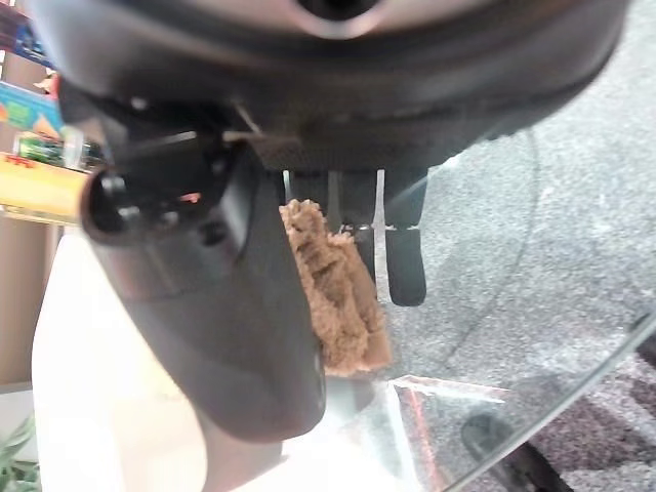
Measured from the camera, the spot at pixel (332,181) is 11.6 centimeters away.
Measured in 3D, the distance from the spot at pixel (268,188) to the spot at pixel (175,273) is 2.6 centimeters.
The spot at pixel (175,273) lies at roughly 5.9 centimeters from the camera.
The spot at pixel (533,284) is at a depth of 46.1 centimeters.
From the lens, the spot at pixel (172,301) is about 6.3 centimeters away.
